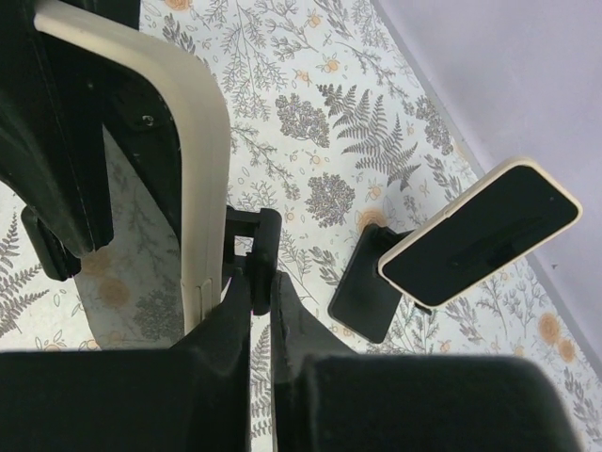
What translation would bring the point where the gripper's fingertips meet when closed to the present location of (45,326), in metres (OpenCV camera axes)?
(-0.191, 0.060, 0.159)

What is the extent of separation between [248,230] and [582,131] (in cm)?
46.9

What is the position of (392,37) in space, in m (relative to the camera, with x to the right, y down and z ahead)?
(0.116, -0.240, 0.530)

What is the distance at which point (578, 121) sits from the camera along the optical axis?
46.3 cm

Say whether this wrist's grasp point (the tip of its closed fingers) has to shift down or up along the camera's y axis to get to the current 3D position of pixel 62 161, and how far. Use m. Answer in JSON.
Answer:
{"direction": "up", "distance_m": 0.036}

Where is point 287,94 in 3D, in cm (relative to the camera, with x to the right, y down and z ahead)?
(-1.6, -14.3, 44.5)

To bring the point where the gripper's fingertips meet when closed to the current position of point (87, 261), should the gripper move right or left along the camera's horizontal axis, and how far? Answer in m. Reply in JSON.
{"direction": "left", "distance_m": 0.060}

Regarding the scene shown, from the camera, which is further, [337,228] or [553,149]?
[553,149]

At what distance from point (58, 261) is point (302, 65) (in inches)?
15.25

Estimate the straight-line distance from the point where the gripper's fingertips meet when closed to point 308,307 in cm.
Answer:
27.0

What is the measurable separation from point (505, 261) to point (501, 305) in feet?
0.669

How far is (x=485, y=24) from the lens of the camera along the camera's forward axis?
47.7cm

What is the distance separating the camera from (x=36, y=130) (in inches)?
3.44

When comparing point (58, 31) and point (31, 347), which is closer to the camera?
point (58, 31)

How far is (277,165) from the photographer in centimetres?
42.3

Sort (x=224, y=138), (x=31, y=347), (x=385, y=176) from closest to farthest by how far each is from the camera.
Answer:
(x=224, y=138) < (x=31, y=347) < (x=385, y=176)

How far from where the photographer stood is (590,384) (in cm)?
56.8

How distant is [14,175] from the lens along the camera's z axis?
10.8cm

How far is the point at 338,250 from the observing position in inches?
17.19

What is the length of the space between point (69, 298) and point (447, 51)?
511mm

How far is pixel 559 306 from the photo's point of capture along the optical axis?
57.3 centimetres

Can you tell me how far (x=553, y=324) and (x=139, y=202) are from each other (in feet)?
1.967

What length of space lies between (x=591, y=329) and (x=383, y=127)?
406 mm

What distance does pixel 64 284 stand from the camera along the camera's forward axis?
0.318m

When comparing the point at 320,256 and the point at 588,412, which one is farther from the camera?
the point at 588,412

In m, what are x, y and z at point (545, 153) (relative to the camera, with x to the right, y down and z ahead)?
(0.289, -0.085, 0.507)

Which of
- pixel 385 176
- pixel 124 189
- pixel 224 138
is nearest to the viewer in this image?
pixel 224 138
